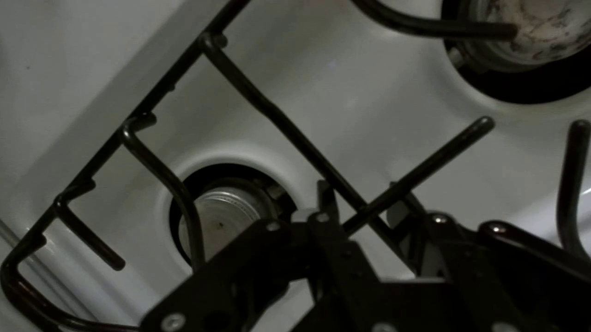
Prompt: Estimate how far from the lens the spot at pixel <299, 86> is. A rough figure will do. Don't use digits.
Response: Eight inches

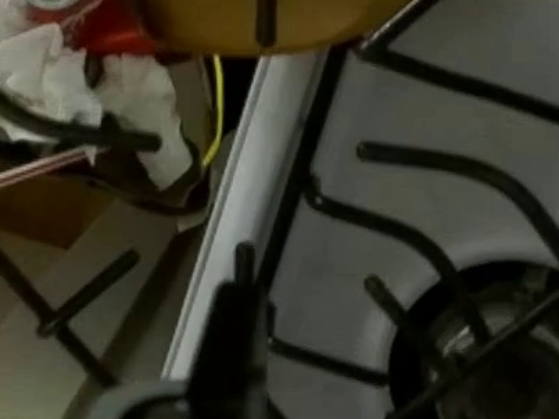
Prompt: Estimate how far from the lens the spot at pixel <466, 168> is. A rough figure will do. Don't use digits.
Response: Sixteen inches

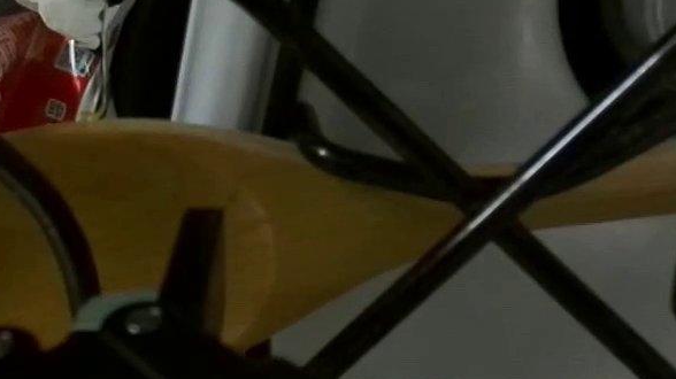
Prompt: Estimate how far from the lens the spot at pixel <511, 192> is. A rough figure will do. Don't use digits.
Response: Six inches

